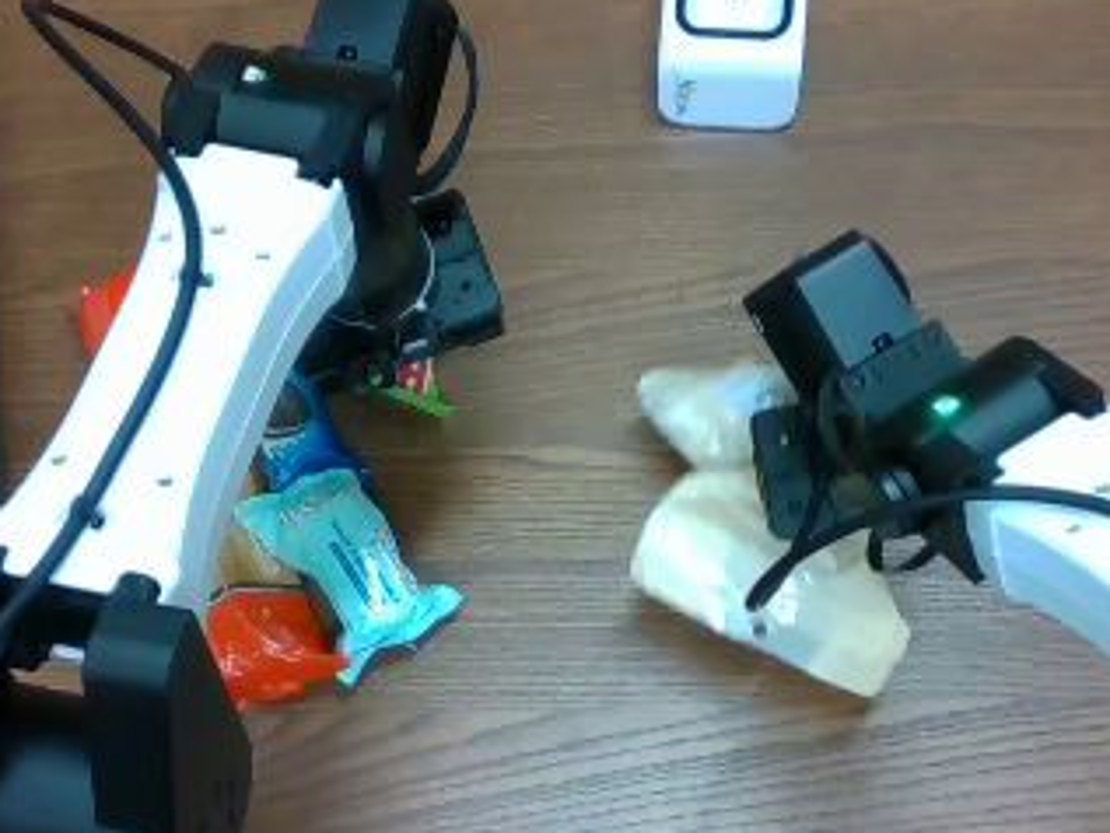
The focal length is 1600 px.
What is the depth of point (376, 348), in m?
0.743
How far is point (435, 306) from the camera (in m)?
0.745
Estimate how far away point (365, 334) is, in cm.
73.7
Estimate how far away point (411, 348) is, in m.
0.748
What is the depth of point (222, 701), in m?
0.497
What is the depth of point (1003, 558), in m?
0.570
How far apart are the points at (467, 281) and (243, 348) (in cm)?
24.0
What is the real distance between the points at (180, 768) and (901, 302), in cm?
34.1
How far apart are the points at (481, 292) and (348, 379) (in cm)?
8.0
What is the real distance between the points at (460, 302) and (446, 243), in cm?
3.1
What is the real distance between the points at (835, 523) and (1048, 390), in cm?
19.9
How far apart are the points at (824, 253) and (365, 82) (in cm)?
19.4
